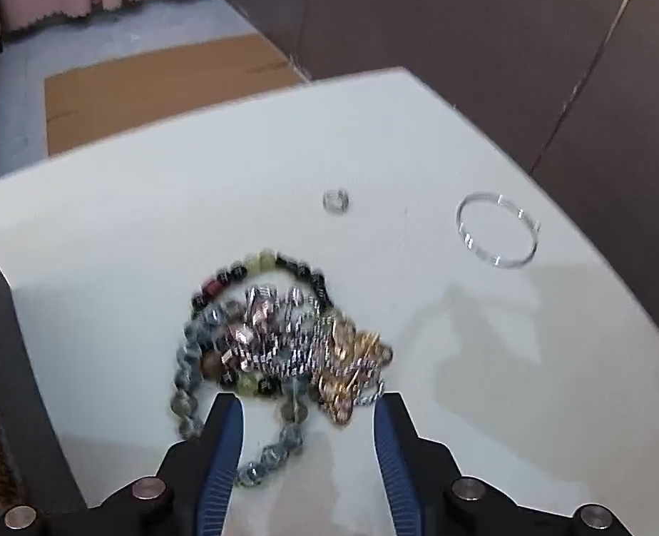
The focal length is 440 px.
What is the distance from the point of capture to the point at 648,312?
0.51 metres

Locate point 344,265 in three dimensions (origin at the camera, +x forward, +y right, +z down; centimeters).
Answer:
(20.5, 0.7, -0.1)

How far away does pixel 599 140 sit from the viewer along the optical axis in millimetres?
510

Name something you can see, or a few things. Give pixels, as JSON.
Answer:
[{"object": "black box", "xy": [10, 338]}]

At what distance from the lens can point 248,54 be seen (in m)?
1.16

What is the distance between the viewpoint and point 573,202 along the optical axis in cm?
58.1

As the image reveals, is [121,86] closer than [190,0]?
Yes

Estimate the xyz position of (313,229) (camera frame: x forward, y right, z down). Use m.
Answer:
(0.215, -0.008, -0.019)

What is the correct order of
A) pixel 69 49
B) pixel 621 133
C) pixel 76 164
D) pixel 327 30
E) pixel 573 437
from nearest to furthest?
pixel 573 437, pixel 76 164, pixel 621 133, pixel 327 30, pixel 69 49

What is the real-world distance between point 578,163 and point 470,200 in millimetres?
428

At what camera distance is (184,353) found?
0.16 metres

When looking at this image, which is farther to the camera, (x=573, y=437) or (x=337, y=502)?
(x=573, y=437)

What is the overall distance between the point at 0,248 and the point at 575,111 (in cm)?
65.8

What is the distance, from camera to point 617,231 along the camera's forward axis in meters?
0.53

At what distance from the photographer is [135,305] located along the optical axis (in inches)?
6.78

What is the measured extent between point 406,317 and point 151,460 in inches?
4.83

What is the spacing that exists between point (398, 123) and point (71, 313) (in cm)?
22.5

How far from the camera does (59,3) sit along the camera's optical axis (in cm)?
107.8
